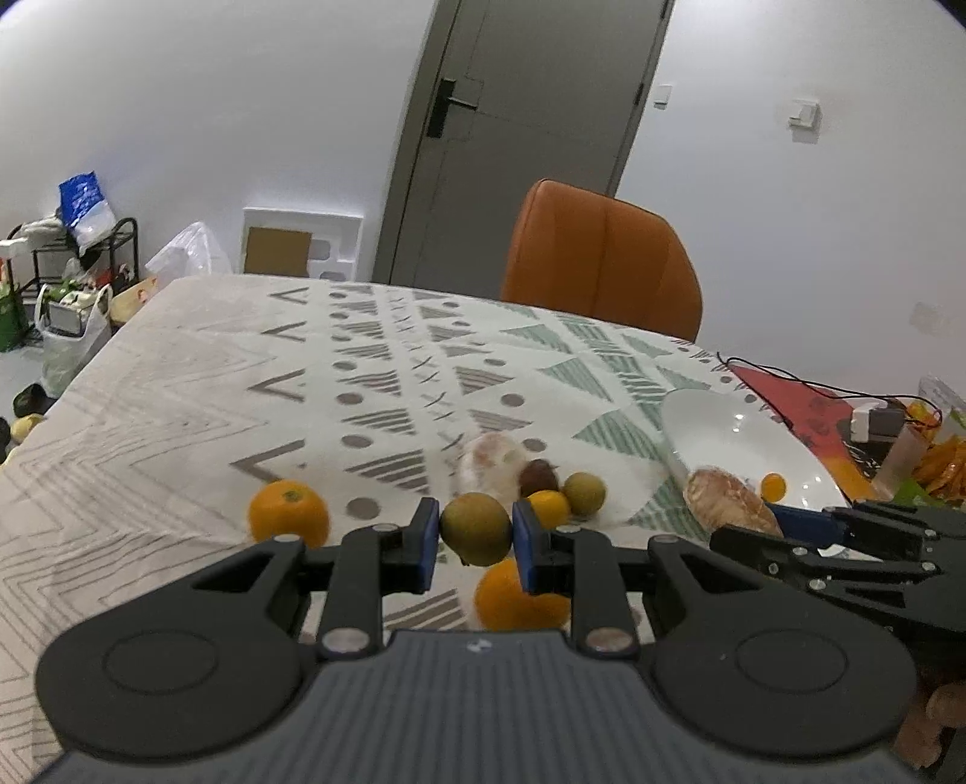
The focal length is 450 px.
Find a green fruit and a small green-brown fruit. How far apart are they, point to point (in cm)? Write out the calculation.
Green fruit: pixel (584, 492), depth ≈ 26.7 cm
Small green-brown fruit: pixel (476, 528), depth ≈ 12.8 cm
Difference in the image plane ≈ 6.8 cm
Depth difference = 26.7 - 12.8 = 13.9 cm
Distance = √(difference in the image plane² + depth difference²) = √(6.8² + 13.9²) = 15.5 cm
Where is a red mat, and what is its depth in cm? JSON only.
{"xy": [797, 407], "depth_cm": 58.1}
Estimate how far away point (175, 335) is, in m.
0.316
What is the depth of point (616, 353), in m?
0.492
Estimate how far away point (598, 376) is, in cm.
43.6
